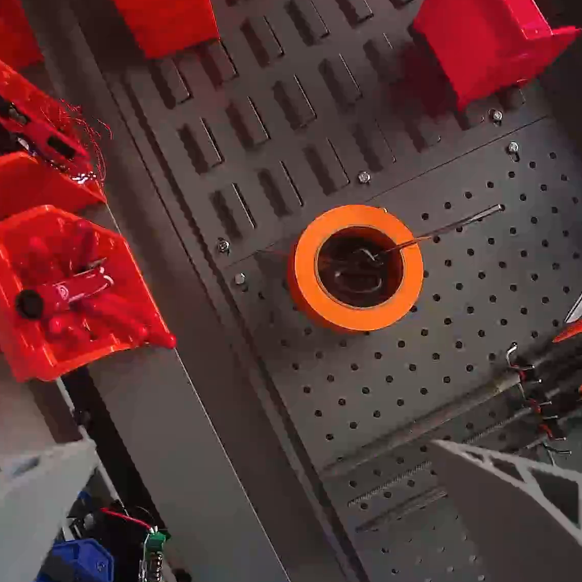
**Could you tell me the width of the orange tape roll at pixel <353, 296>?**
It measures about 12.3 centimeters.

